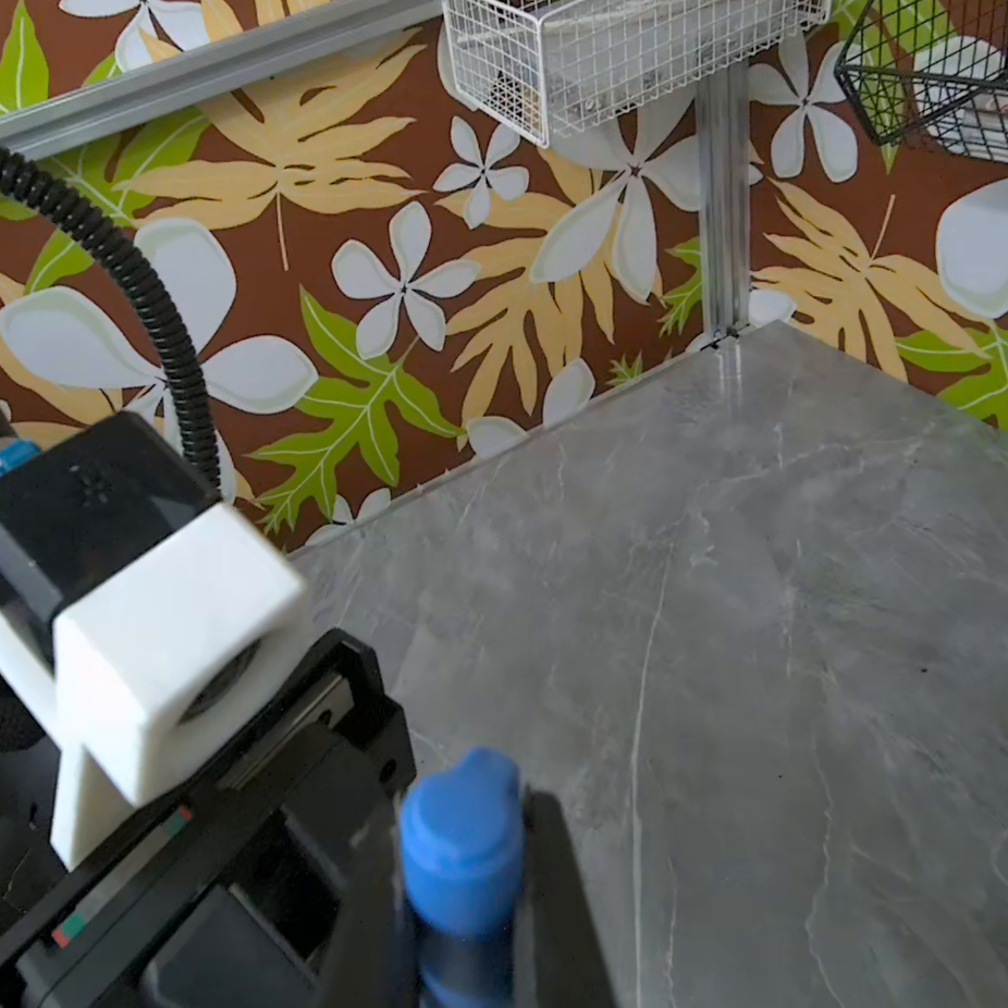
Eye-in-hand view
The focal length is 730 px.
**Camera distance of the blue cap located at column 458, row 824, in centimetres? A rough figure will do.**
Close to 8 cm.

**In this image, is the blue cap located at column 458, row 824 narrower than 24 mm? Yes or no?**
yes

